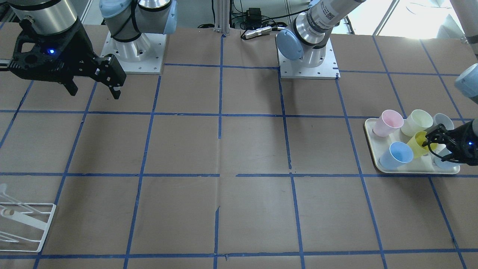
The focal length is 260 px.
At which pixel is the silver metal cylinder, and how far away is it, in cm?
(251, 34), 116.8 cm
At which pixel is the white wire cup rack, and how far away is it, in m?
(9, 213), 0.599 m
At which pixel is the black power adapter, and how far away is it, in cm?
(254, 12), 228.4 cm
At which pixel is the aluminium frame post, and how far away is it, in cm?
(222, 25), 116.0 cm
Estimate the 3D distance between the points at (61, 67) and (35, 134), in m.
0.67
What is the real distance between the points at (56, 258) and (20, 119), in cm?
51.7
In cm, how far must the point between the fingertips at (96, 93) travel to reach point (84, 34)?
15.0
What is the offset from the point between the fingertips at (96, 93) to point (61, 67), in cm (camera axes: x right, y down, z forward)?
3.9, -1.3, -16.6
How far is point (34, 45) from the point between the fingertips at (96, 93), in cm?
17.4
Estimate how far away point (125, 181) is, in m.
0.83
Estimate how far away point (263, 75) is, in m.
1.08
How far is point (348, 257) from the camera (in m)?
0.74
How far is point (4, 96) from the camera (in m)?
0.96
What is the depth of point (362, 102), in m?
1.03
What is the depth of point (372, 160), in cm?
90.1
